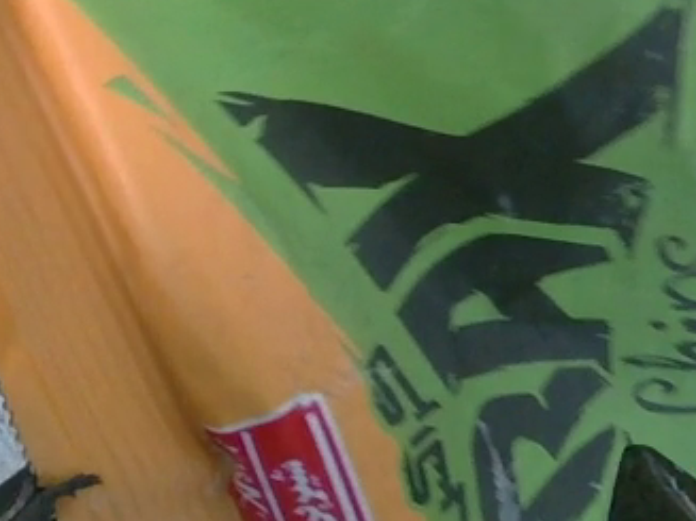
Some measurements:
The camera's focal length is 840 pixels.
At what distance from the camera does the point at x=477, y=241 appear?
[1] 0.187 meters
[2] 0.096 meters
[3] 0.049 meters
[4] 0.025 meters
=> 2
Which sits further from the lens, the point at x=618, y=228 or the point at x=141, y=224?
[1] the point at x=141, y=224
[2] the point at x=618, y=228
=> 2
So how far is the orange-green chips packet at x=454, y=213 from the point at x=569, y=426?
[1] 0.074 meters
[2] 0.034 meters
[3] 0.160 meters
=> 2
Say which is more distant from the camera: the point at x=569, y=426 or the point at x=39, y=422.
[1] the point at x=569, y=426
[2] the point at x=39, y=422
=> 1
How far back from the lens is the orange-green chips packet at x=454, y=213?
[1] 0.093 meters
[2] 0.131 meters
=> 1
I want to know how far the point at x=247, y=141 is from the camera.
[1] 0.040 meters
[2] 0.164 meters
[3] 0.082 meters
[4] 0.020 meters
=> 3
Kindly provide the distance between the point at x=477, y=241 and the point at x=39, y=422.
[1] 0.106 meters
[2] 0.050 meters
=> 2
